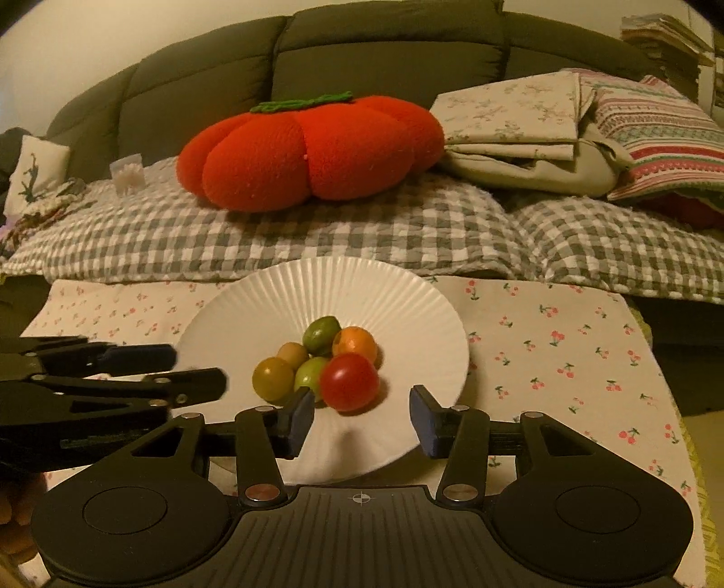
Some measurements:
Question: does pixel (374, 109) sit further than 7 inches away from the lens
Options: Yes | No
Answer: Yes

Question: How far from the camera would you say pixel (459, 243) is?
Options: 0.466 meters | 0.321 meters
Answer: 0.321 meters

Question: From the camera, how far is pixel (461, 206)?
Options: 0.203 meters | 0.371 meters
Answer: 0.371 meters

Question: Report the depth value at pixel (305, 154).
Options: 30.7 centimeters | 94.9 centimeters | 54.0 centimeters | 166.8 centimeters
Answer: 30.7 centimeters

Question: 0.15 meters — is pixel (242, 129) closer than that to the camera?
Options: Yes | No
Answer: No

